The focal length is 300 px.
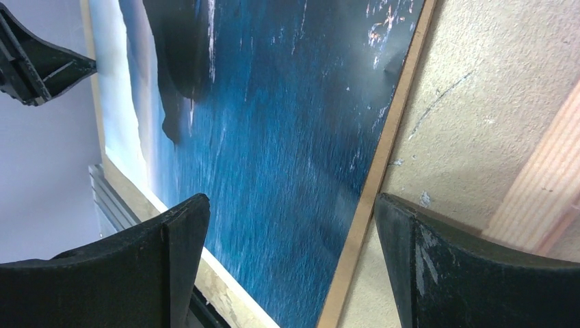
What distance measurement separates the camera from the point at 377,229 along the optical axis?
0.157 meters

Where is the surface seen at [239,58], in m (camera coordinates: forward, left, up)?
(0.195, 0.037, 0.073)

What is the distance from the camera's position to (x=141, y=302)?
0.084 m

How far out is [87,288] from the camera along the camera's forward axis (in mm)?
62

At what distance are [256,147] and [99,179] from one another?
449mm

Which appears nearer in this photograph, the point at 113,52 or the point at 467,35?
the point at 467,35

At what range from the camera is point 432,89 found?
123 millimetres

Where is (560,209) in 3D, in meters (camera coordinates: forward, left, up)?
(0.104, -0.094, -0.014)

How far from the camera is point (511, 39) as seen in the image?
10.2 centimetres

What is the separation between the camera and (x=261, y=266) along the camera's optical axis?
0.772 feet

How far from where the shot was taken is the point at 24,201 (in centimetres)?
47.6

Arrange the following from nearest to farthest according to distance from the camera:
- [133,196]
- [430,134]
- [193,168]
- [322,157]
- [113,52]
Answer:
1. [430,134]
2. [322,157]
3. [193,168]
4. [113,52]
5. [133,196]

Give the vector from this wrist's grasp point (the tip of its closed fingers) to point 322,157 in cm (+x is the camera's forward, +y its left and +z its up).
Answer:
(1.9, -1.7, 2.2)

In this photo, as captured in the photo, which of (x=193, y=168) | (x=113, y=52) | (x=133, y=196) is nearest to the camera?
(x=193, y=168)

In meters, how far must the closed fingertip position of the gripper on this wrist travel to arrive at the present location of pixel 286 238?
0.066

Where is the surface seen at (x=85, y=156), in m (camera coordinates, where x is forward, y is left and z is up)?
(0.515, 0.367, 0.022)

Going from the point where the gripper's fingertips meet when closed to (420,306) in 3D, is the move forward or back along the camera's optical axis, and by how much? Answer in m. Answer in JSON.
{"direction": "back", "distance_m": 0.051}

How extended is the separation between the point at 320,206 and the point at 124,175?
1.146ft

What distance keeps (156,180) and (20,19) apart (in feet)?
0.983

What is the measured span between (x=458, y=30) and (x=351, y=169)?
3.02 inches

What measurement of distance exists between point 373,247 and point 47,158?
1.791ft

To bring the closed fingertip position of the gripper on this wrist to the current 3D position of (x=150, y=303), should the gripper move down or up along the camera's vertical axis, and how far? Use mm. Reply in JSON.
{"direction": "down", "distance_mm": 25}

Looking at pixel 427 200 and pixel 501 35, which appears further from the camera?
pixel 427 200

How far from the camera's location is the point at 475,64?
11.1 centimetres

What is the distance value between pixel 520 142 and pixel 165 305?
5.43 inches

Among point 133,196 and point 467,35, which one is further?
point 133,196

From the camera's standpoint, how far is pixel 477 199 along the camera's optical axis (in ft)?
0.398
